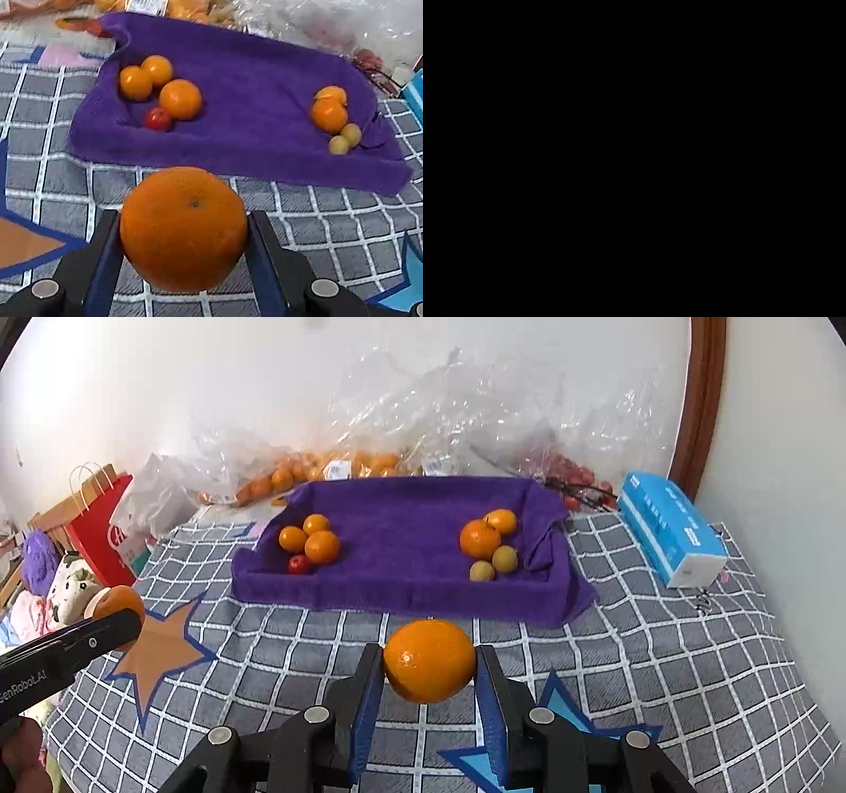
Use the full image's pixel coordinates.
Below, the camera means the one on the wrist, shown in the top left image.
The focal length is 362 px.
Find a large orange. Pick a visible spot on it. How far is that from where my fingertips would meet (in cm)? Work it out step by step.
Where the fingertips would meet: at (182, 222), depth: about 13.1 cm
Large orange: at (183, 227), depth: about 10.2 cm
Forward = object depth - fingertip depth = 10.2 - 13.1 = -2.9 cm
Right of the fingertips: about 0.0 cm
Down from the fingertips: about -0.6 cm
Total distance = sqrt(forward^2 + right^2 + down^2) = sqrt((-2.9)^2 + 0.0^2 + (-0.6)^2) = 3.0 cm
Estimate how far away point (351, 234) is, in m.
0.31
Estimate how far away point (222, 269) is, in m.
0.11
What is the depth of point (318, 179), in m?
0.34
